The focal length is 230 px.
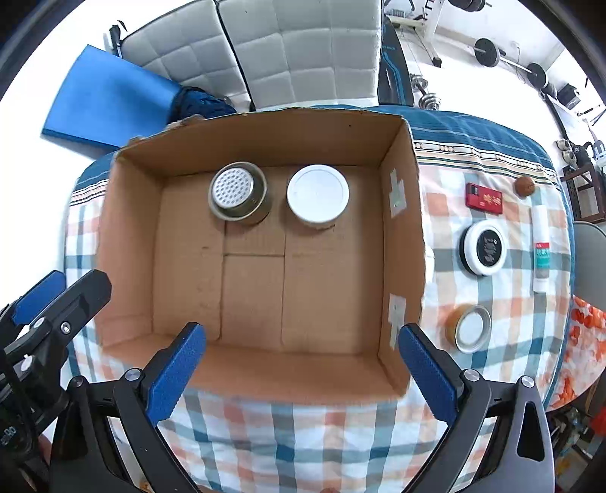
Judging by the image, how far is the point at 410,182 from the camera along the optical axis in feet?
0.588

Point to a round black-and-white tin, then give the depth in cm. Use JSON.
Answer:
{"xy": [485, 248], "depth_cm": 23.0}

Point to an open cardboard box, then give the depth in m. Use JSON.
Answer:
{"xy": [129, 235], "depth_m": 0.245}

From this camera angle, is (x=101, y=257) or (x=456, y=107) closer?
(x=101, y=257)

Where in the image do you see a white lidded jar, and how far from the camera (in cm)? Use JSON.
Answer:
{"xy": [317, 193], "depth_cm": 23.7}

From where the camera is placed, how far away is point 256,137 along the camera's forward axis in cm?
22.1

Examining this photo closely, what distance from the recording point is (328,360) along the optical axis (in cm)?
24.4

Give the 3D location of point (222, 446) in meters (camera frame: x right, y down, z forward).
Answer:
(-0.126, 0.304, 0.269)

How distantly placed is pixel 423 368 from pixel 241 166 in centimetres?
24.5

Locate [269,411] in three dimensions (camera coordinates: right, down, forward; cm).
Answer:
(-4.2, 20.7, 26.3)

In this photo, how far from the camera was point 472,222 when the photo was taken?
0.252 m

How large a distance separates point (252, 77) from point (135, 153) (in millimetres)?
484

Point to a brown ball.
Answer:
[525,187]

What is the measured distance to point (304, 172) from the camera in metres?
0.240

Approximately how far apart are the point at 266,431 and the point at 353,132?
1.277 ft

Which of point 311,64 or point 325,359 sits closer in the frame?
point 325,359

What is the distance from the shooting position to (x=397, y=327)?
7.97 inches

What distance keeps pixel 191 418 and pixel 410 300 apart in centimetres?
35.7

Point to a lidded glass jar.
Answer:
(470, 328)

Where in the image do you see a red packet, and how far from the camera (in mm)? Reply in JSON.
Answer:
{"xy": [484, 200], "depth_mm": 244}

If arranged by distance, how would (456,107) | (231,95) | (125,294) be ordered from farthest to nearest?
(456,107) → (231,95) → (125,294)

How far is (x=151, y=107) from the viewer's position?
1.669ft

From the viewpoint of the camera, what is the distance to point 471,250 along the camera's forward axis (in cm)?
23.7
